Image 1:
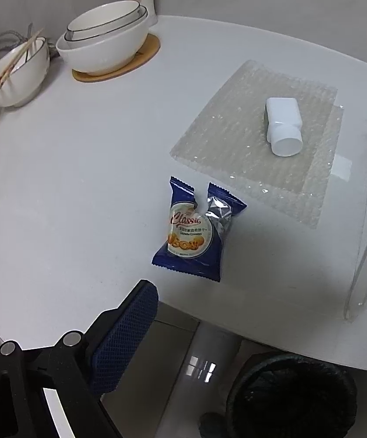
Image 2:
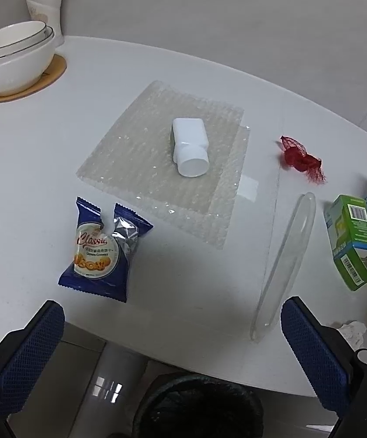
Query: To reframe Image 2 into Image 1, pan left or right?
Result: left
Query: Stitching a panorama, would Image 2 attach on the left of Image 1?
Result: no
